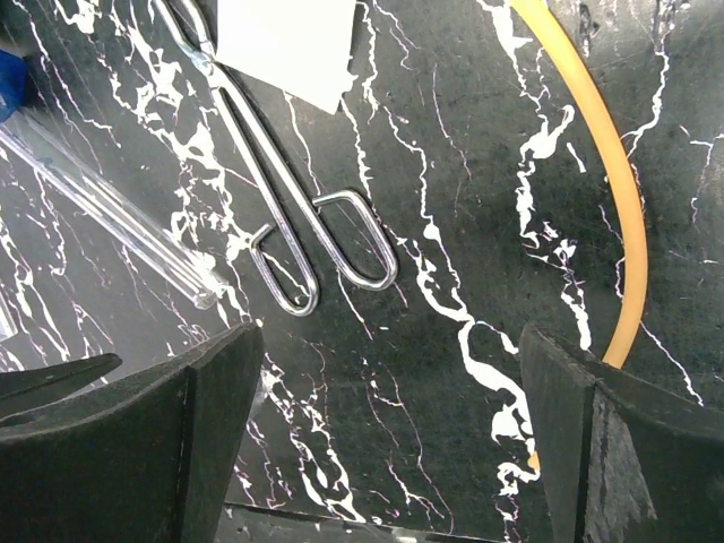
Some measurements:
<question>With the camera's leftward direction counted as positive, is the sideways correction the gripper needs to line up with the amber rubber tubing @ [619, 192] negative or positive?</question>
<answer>Negative.</answer>
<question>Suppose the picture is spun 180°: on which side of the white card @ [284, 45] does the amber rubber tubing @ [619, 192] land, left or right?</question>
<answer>Left.</answer>
